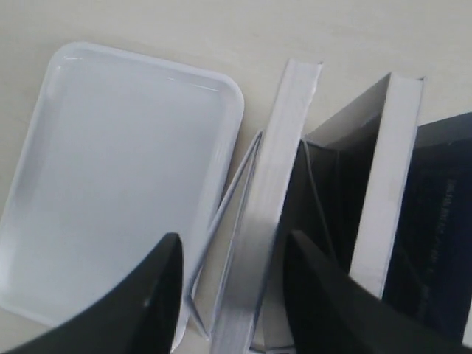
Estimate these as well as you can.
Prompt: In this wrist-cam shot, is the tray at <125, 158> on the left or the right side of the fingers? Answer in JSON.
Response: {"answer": "left"}

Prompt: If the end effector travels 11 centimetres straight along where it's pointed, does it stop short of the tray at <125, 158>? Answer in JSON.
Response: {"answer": true}

